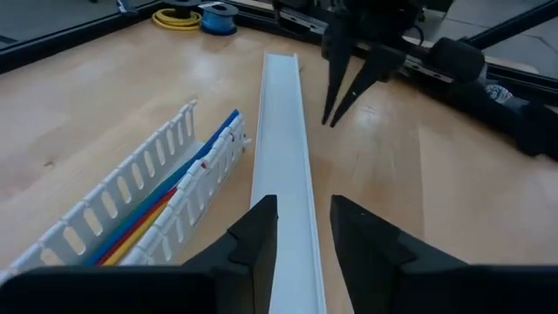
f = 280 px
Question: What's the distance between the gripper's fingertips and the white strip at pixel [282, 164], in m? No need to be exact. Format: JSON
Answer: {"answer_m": 0.16}

